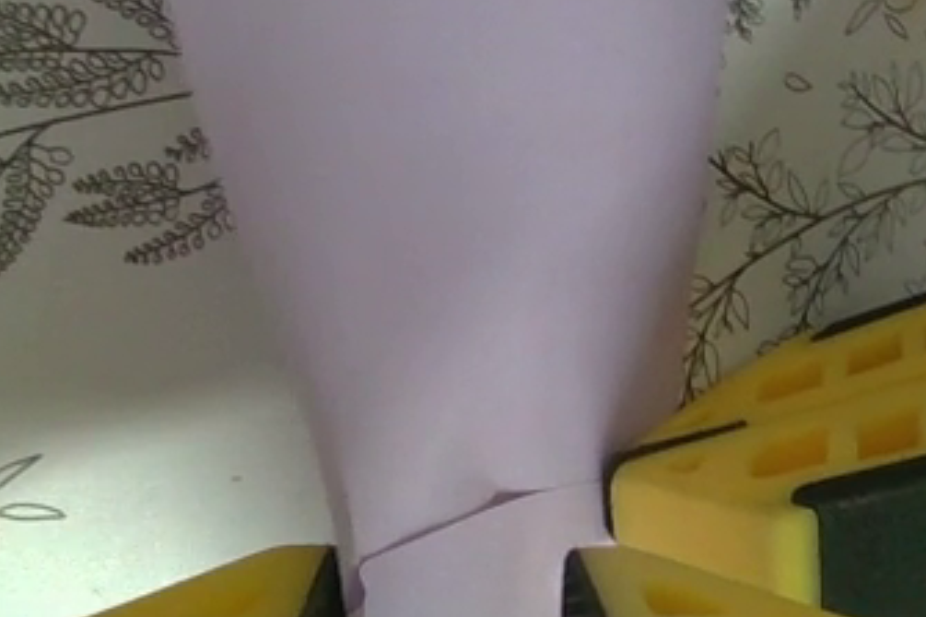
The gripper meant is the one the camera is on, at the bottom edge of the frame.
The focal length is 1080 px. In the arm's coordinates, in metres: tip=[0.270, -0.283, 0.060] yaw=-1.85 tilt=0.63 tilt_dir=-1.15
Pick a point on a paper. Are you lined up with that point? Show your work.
Paper: pixel (454, 89)
Where the gripper would land, going straight down: (276, 460)
Error right in the image ≈ 0.022 m
Error up in the image ≈ 0.046 m
Image right, in the arm's axes = (cos(yaw), sin(yaw)) = (cos(-1.85), sin(-1.85)) = (-0.276, -0.961)
Image up, in the arm's axes = (-sin(yaw), cos(yaw)) = (0.961, -0.276)
Move = error right · image right + error up · image up = 0.022 · (-0.276, -0.961) + 0.046 · (0.961, -0.276) = (0.038, -0.034) m
Goal = tip + move = (0.270, -0.283) + (0.038, -0.034) = (0.308, -0.317) m
Distance to move = √(0.038² + (-0.034)²) = 0.051 m
Lined up (within 0.02 m)? 0.051 ≥ 0.02, so no
